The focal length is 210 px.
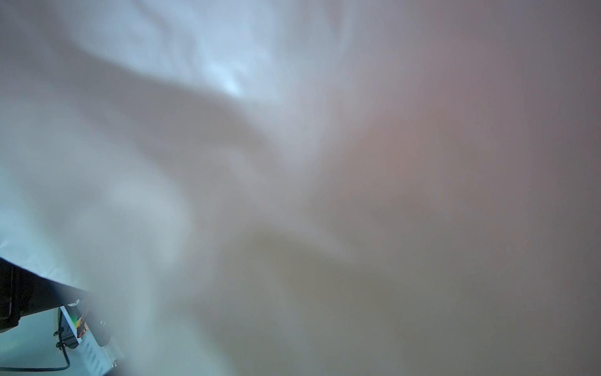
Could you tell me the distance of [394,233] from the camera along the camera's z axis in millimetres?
174

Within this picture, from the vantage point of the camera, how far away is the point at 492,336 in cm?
14.3

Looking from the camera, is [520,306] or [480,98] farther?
[480,98]

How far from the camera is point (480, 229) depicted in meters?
0.153

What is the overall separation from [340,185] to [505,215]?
0.390ft

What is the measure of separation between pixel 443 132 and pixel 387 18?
0.384 feet

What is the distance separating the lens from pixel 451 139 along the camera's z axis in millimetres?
168

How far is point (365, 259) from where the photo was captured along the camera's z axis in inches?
7.05

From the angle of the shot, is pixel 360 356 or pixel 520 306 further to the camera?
pixel 360 356

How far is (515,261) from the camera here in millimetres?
144

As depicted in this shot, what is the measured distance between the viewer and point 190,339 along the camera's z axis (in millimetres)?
83

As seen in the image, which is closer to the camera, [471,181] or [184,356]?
[184,356]

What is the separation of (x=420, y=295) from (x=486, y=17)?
0.214 m

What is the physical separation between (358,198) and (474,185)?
0.277 feet

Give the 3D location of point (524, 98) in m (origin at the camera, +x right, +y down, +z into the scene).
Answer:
(0.169, -0.059, 0.155)

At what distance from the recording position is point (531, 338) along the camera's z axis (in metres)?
0.137

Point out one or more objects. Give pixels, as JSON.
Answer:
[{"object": "bag", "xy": [292, 162]}]

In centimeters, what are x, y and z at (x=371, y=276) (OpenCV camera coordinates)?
(6.2, 7.1, 17.6)
